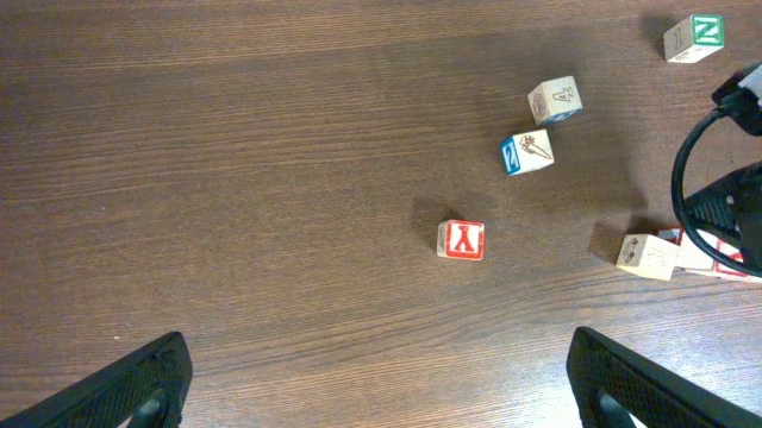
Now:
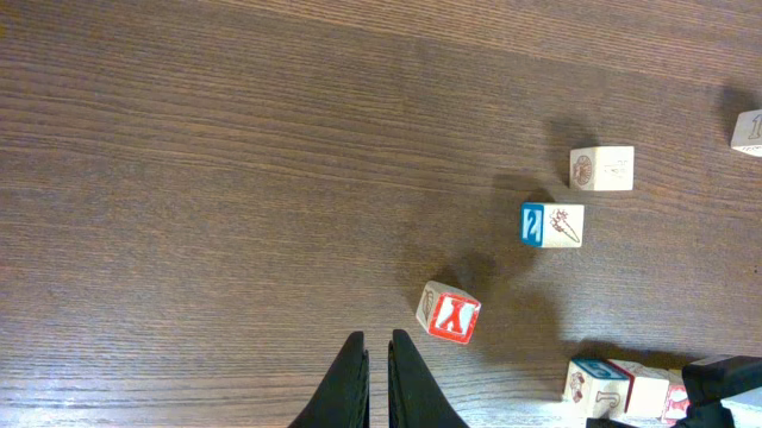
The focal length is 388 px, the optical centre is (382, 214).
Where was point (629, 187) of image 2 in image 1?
[580, 107]
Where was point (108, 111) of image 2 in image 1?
[176, 148]
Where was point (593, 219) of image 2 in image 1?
[562, 142]
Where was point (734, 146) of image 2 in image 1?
[668, 60]
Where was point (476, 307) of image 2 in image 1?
[480, 227]
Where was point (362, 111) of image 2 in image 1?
[355, 105]
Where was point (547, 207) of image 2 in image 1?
[515, 137]
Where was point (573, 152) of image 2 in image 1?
[529, 96]
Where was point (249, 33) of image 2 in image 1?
[262, 72]
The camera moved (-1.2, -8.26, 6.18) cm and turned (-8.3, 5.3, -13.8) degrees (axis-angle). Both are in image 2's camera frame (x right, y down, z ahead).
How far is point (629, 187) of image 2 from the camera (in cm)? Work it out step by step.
Match in image 1: (580, 107)
Lens distortion: small
With the camera's turn undone = (580, 107) rotated by (8.3, -5.3, 13.8) degrees = (570, 98)
Parallax in y = 98 - 187 = -89 px
Pixels from centre = 98 - 214 = -116 px
Depth = (focal length * move down - pixels from centre * move ahead) / parallax = (388 * (-8.26) - (-116) * 6.18) / (-89) = (-3204.88 - (-716.88)) / (-89) = -2488 / (-89) = 28.0 cm
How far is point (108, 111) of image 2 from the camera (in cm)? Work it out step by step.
Match in image 1: (176, 148)
Lens distortion: small
With the camera's turn undone = (176, 148) rotated by (8.3, -5.3, 13.8) degrees = (148, 26)
Parallax in y = 26 - 111 = -85 px
Pixels from centre = 26 - 214 = -188 px
Depth = (focal length * move down - pixels from centre * move ahead) / parallax = (388 * (-8.26) - (-188) * 6.18) / (-85) = (-3204.88 - (-1161.84)) / (-85) = -2043.04 / (-85) = 24.0 cm
